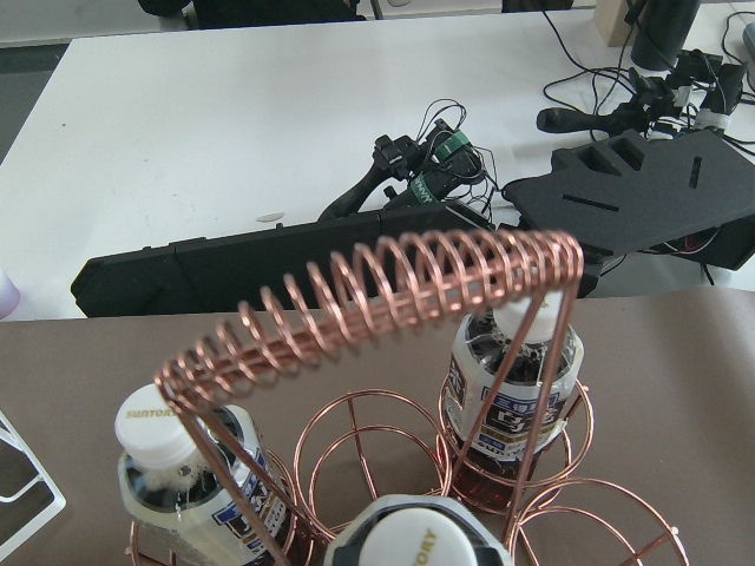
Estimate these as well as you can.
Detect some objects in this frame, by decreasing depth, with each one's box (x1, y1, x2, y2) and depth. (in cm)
1. white rounded object: [0, 269, 20, 318]; 62.8 cm
2. white plastic frame: [0, 412, 66, 561]; 42.0 cm
3. bottle with white cap: [442, 292, 584, 511]; 26.1 cm
4. white rounded object: [493, 291, 563, 344]; 23.9 cm
5. bottle with white cap: [116, 384, 290, 566]; 22.2 cm
6. white rounded object: [114, 383, 197, 470]; 20.9 cm
7. bottle with white cap: [323, 495, 513, 566]; 13.7 cm
8. white rounded object: [359, 507, 477, 566]; 13.4 cm
9. copper wire bottle carrier: [155, 230, 689, 565]; 11.2 cm

